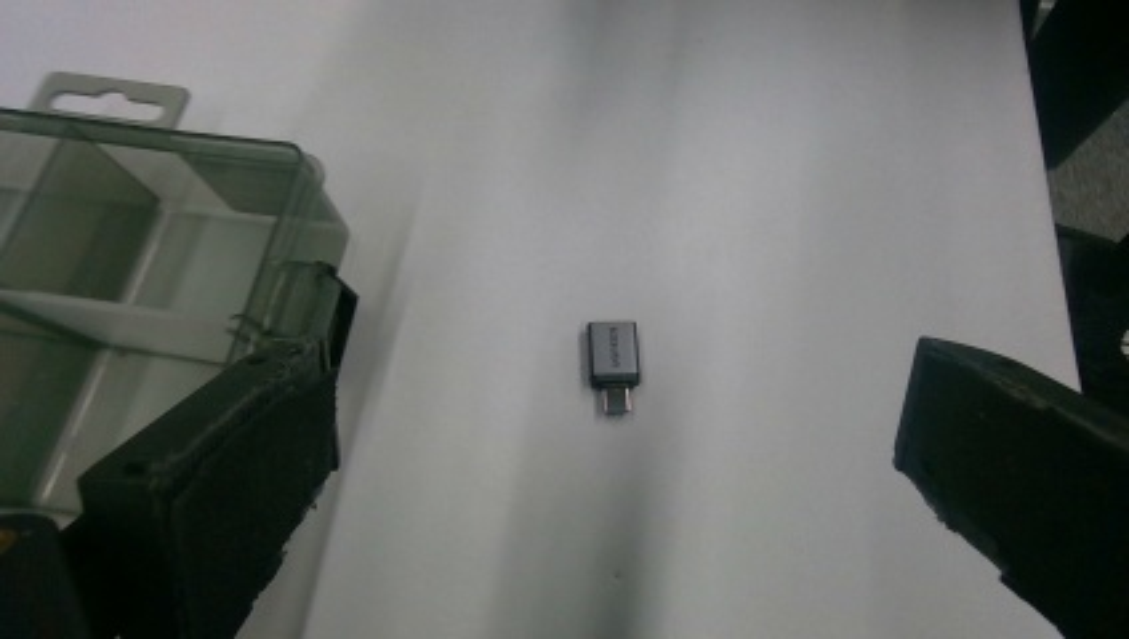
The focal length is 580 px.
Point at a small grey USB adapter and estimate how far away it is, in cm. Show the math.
Location: (613, 339)
Opposite edges: (615, 323), (615, 414)
Span in the image = 414 − 323 = 91 px
Physical span ≈ 2.6 cm
Depth = focal length × physical span ÷ span in the image = 580 × 2.6 ÷ 91 = 16.6 cm
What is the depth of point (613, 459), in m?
0.165
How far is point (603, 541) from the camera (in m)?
0.157
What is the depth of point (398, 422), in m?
0.167
